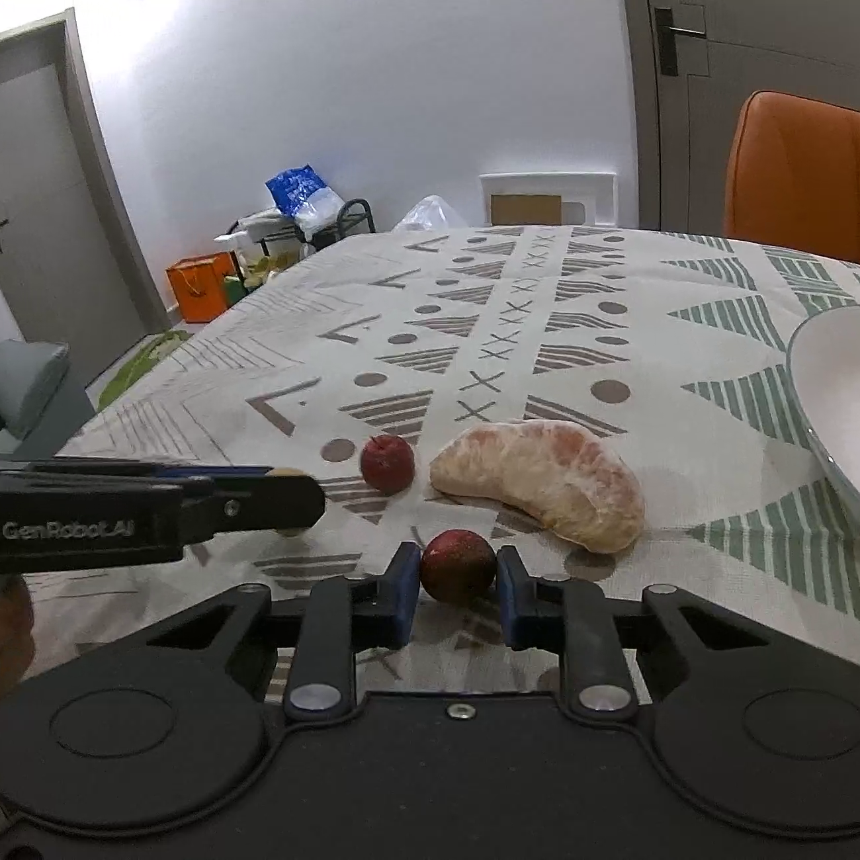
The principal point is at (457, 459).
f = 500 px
Q1. x, y, z in centimeters of the peeled segment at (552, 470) relative to the camera (x right, y down, z forward)?
A1. (3.5, 1.2, 18.8)

